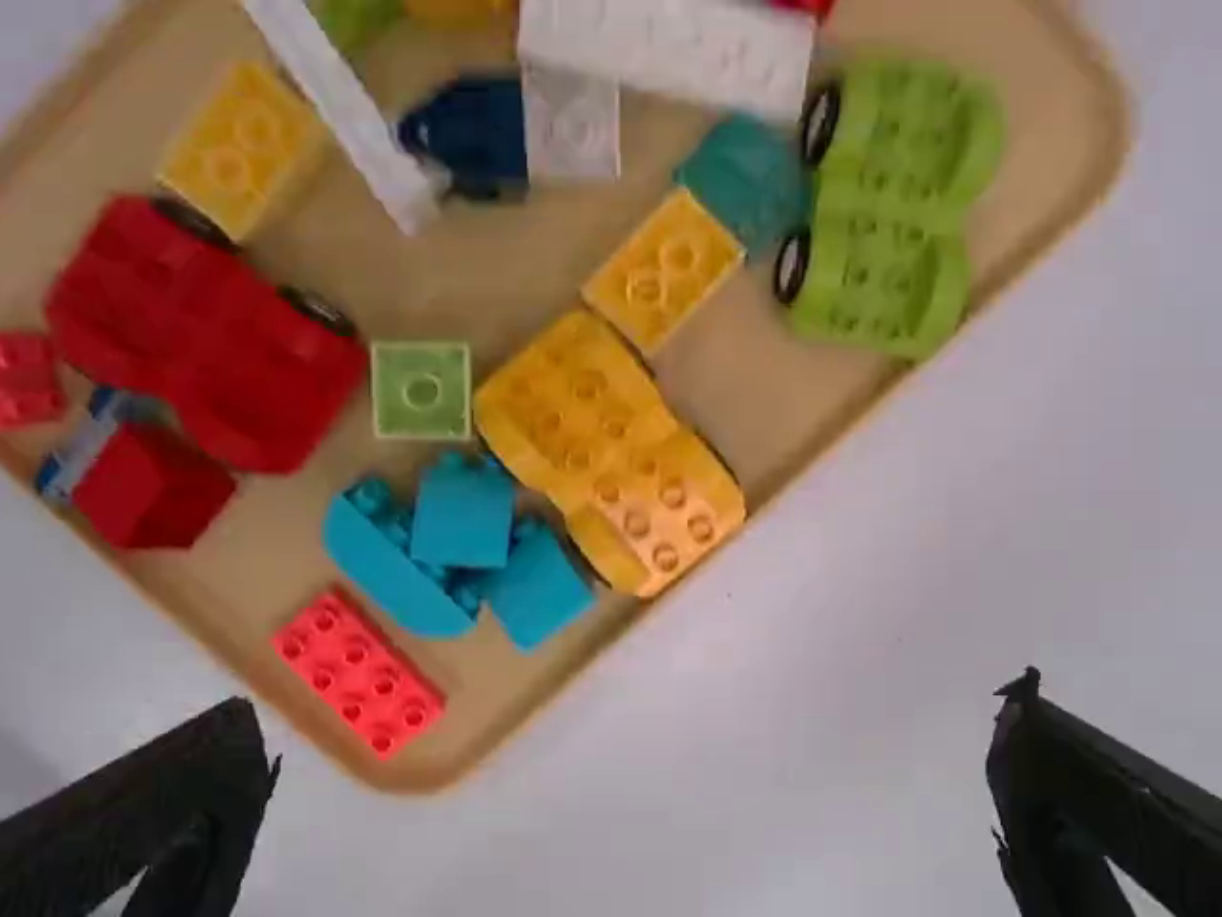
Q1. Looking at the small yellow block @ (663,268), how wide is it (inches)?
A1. ~1.3 in.

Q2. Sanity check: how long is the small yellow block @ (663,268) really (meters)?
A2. ~0.048 m.

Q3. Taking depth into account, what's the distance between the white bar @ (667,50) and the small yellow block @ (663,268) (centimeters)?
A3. ~6.9 cm.

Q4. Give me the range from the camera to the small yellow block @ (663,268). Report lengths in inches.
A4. ~9.8 in.

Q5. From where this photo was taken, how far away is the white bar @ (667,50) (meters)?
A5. ~0.238 m.

